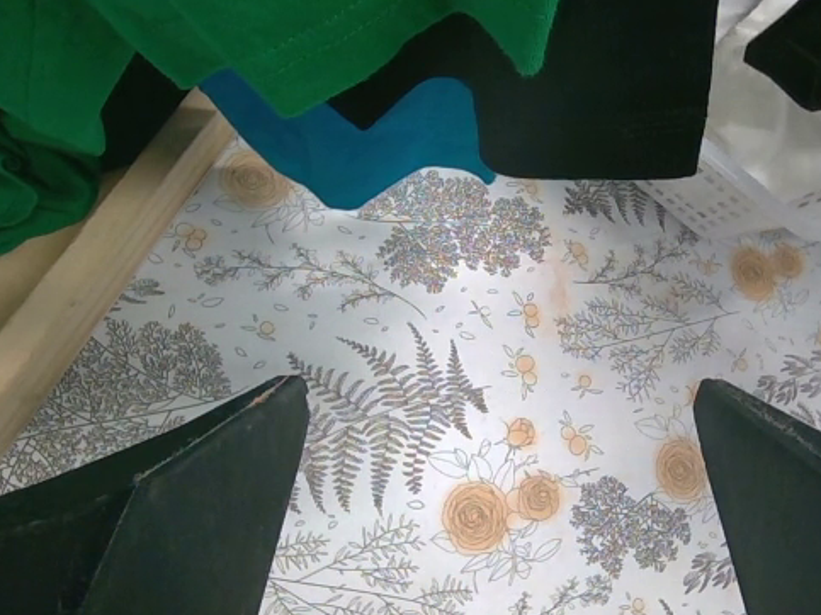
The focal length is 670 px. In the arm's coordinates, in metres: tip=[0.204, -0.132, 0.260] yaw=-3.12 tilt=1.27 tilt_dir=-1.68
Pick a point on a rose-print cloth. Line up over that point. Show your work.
Rose-print cloth: at (503, 544)
Where the gripper would land: (328, 495)
Offset right in the image ≈ 0.102 m
Offset up in the image ≈ -0.023 m
Image right, in the arm's axes = (cos(yaw), sin(yaw)) = (cos(-3.12), sin(-3.12)) = (-1.000, -0.022)
Image up, in the arm's axes = (-sin(yaw), cos(yaw)) = (0.022, -1.000)
Move = offset right × image right + offset up × image up = 0.102 × (-1.000, -0.022) + (-0.023) × (0.022, -1.000) = (-0.103, 0.021) m
New position = tip + move = (0.204, -0.132) + (-0.103, 0.021) = (0.101, -0.111) m
Distance to move = √((-0.103)² + 0.021²) = 0.105 m
Lined up already (within 0.02 m)? 0.105 ≥ 0.02, so no
